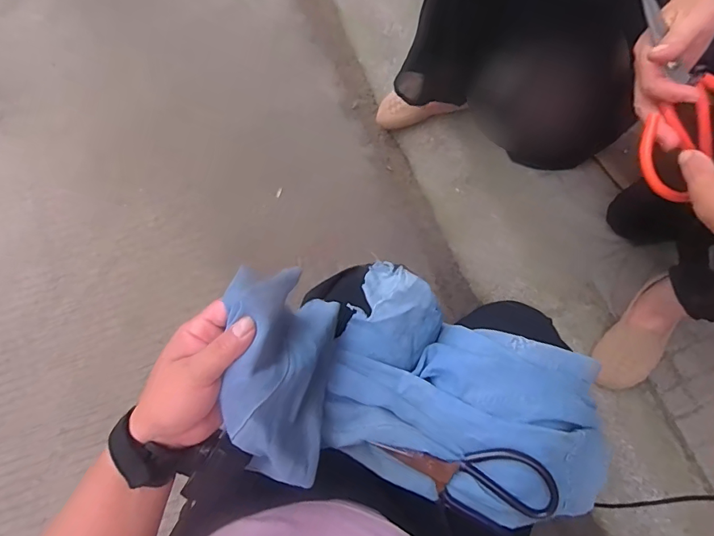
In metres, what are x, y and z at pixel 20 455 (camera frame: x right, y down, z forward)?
(-0.665, 0.371, 0.887)

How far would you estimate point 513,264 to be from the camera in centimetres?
89.0

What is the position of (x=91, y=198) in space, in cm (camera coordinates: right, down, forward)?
(-61.6, -16.3, 104.0)

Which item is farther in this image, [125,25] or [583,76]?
[125,25]

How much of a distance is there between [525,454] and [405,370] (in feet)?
0.466

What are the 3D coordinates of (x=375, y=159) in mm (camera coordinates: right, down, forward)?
(44, -247, 1010)

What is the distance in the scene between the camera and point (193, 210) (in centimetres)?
101.1

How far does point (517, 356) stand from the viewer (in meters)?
0.458

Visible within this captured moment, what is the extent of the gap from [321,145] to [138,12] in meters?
0.628

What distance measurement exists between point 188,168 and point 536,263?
78.1cm

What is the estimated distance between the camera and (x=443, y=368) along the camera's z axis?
1.580 feet

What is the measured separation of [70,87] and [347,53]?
25.93 inches

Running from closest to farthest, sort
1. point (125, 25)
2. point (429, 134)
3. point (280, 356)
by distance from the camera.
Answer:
point (280, 356) < point (429, 134) < point (125, 25)

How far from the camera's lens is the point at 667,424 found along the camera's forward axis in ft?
2.508

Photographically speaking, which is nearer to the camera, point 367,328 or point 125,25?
point 367,328

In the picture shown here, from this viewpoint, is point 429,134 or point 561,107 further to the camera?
point 429,134

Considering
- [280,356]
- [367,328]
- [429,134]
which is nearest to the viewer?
[280,356]

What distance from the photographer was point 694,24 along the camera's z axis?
37.9 cm

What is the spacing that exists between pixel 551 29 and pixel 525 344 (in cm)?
61.1

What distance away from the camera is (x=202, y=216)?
1008 millimetres

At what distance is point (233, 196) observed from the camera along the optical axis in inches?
39.65

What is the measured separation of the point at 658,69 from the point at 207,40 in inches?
42.50

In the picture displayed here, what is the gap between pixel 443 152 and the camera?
942 millimetres
